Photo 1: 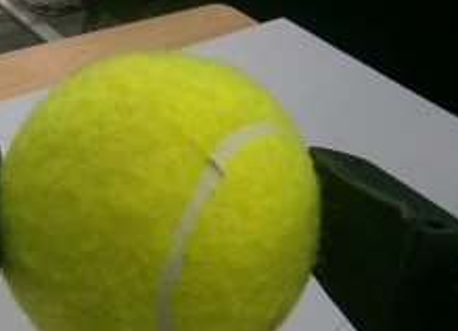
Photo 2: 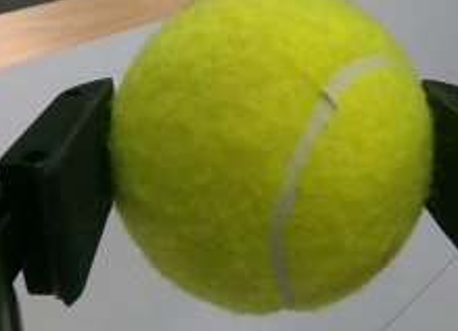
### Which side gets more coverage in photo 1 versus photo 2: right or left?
Right

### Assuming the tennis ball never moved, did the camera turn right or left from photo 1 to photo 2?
Left

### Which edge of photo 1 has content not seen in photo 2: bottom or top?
Top

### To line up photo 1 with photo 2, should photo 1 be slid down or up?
Up

